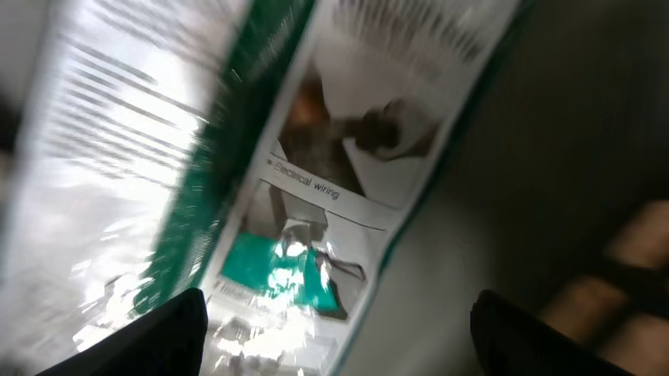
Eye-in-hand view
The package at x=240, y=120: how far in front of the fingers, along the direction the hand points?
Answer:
44 mm
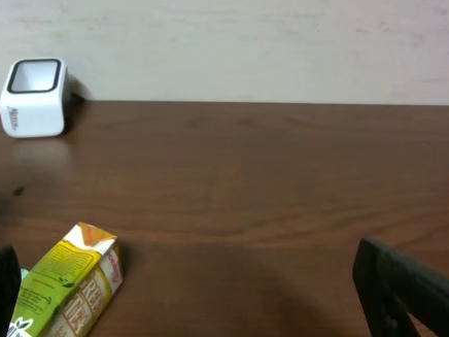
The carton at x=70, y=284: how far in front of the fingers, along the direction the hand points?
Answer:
85 mm
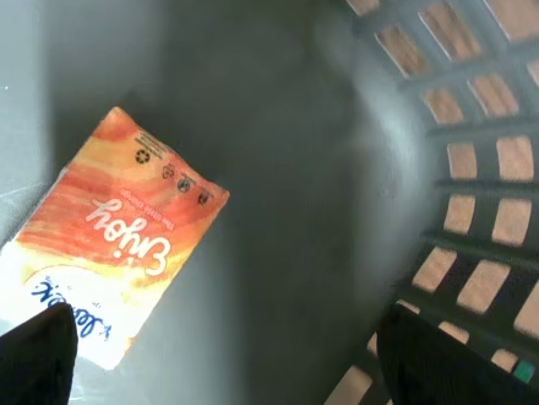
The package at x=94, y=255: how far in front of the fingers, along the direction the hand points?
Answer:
43 mm
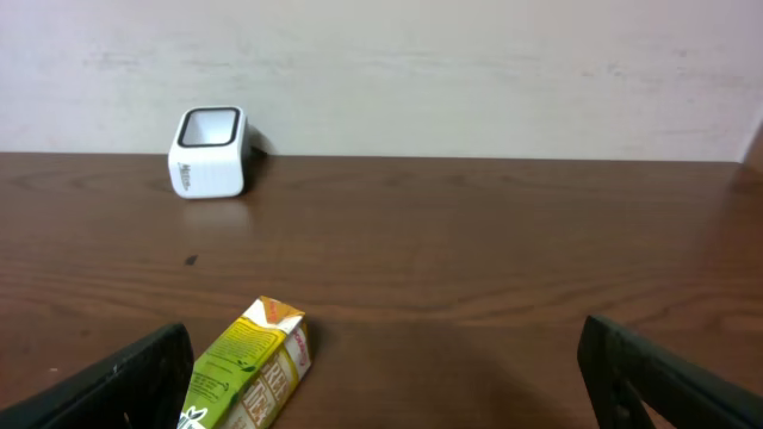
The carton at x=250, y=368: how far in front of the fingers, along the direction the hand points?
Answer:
85 mm
